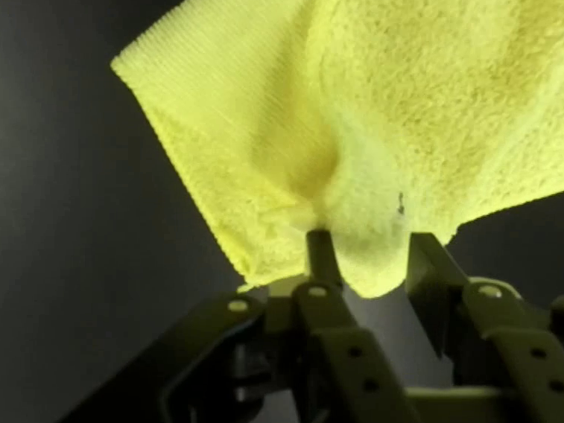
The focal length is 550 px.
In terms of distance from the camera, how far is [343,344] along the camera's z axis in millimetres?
101

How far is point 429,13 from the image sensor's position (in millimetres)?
166

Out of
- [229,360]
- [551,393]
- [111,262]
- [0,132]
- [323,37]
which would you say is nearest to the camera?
[551,393]

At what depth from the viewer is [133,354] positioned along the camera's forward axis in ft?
0.854

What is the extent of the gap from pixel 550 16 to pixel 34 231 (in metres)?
0.202

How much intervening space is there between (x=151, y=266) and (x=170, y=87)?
91 mm

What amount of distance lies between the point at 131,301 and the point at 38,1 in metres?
0.129

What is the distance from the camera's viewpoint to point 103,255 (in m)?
0.230

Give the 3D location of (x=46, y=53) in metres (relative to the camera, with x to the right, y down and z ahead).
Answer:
(-0.080, -0.054, 0.184)

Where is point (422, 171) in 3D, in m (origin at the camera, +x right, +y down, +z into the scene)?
(0.047, -0.013, 0.182)

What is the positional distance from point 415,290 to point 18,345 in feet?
0.623

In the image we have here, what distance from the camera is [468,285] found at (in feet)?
0.437

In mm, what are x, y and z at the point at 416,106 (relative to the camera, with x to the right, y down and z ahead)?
(43, -34, 175)

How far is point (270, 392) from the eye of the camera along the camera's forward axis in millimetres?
124

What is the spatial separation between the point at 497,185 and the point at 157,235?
0.433 feet

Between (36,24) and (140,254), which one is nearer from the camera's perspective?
(36,24)

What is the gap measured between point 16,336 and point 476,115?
0.220 metres

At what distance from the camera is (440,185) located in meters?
0.185

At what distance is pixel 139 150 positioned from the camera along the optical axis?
205 millimetres

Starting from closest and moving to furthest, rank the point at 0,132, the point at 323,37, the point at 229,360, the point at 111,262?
1. the point at 229,360
2. the point at 323,37
3. the point at 0,132
4. the point at 111,262

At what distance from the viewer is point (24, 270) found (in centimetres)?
23.3

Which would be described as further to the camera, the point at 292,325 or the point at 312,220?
the point at 312,220

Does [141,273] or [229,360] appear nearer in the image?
[229,360]
